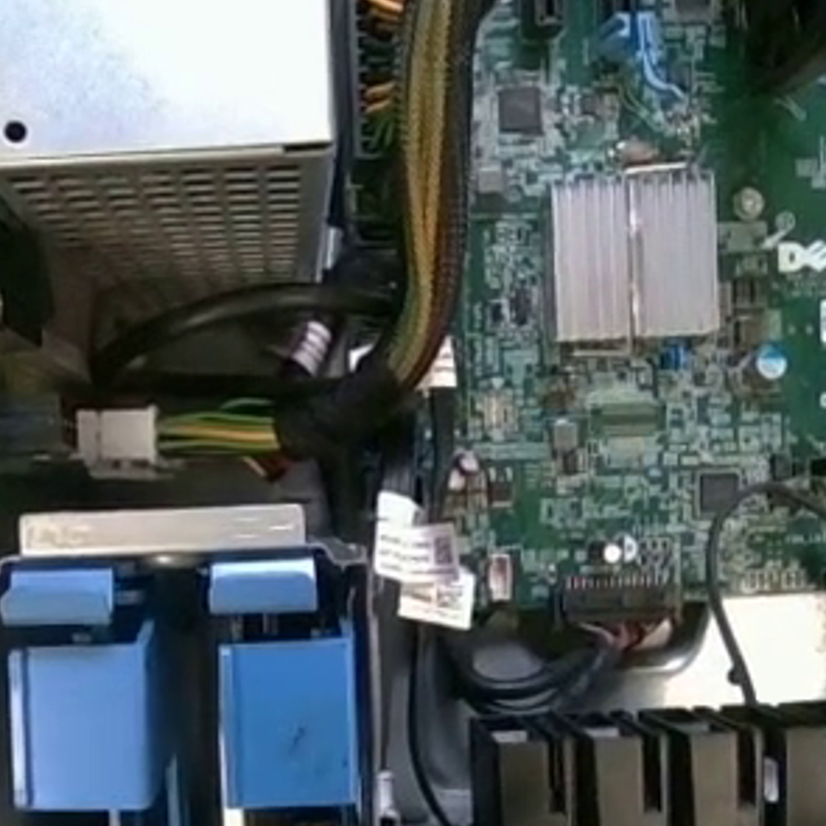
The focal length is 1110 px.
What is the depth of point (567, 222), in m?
0.295
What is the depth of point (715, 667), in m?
0.319
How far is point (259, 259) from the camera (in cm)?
23.0
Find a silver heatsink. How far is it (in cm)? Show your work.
Location: (634, 242)
Edges: (630, 174), (637, 339)
Size in the image = √((637 - 630)² + (339 - 174)²) = 165 px
True size ≈ 4.4 cm
Distance = focal length × true size / size in the image = 1110 × 4.4 / 165 = 29.6 cm
